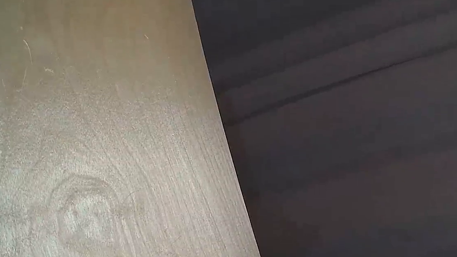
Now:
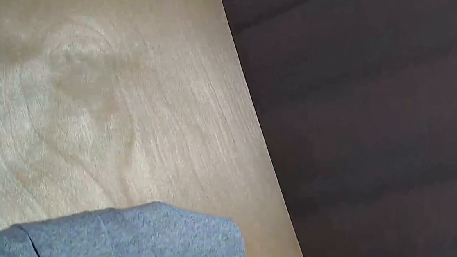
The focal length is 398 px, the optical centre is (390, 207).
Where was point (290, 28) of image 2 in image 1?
[289, 122]
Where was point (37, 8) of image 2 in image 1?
[42, 165]
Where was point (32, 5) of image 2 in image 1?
[37, 162]
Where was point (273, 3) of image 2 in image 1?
[273, 98]
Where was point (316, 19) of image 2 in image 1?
[314, 114]
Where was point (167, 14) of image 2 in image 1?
[170, 151]
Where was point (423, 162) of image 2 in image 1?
[417, 250]
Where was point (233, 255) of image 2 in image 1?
out of view
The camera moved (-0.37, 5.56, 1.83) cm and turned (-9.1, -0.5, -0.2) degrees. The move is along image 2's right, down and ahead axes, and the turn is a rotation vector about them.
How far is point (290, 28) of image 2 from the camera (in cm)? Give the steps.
Match in image 1: (289, 122)
Lens distortion: too large to triangulate
Depth by eye ≈ 86.9 cm
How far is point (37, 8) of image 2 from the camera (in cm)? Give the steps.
Match in image 1: (42, 165)
Lens distortion: too large to triangulate
Depth by eye ≈ 18.8 cm
